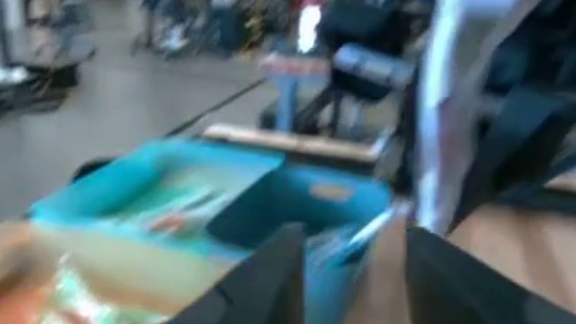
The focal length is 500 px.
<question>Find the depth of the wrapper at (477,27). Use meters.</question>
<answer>about 0.12 m</answer>
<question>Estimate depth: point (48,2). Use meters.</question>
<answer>about 5.34 m</answer>
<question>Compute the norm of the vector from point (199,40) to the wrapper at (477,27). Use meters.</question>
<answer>about 5.99 m</answer>
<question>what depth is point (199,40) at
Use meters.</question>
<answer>about 5.86 m</answer>
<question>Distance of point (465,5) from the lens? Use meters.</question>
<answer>about 0.11 m</answer>
